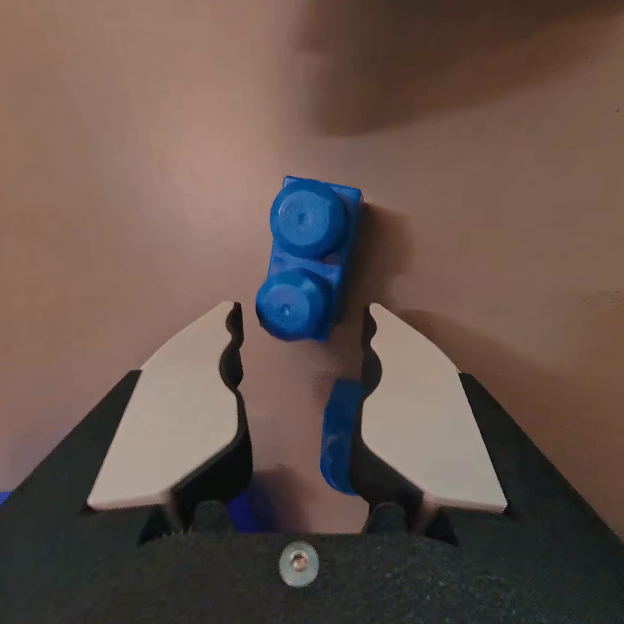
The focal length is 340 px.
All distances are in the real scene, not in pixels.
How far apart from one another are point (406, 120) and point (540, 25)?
0.059 m

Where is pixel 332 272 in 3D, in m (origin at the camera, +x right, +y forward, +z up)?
(0.008, 0.139, 0.015)

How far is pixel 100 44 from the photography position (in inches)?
7.14

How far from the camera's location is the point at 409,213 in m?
0.166

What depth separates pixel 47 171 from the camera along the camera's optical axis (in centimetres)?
20.0

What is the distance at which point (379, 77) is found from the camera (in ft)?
0.523

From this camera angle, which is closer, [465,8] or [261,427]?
[465,8]

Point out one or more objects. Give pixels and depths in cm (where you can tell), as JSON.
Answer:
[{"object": "small blue one-stud plastic block", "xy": [339, 438], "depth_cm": 13.8}, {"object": "blue two-stud plastic block", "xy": [308, 259]}]

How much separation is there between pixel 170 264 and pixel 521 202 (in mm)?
181

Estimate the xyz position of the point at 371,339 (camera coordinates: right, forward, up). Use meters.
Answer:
(0.018, 0.104, -0.009)

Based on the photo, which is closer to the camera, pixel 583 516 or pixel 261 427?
pixel 583 516

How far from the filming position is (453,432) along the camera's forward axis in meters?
0.074

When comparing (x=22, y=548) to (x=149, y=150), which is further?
(x=149, y=150)

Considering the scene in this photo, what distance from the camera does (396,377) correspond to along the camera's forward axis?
8.9 cm

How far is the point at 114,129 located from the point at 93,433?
182 mm

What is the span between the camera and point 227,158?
179 mm

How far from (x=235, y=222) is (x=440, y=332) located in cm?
12.2

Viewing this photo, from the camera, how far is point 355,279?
17.6 centimetres
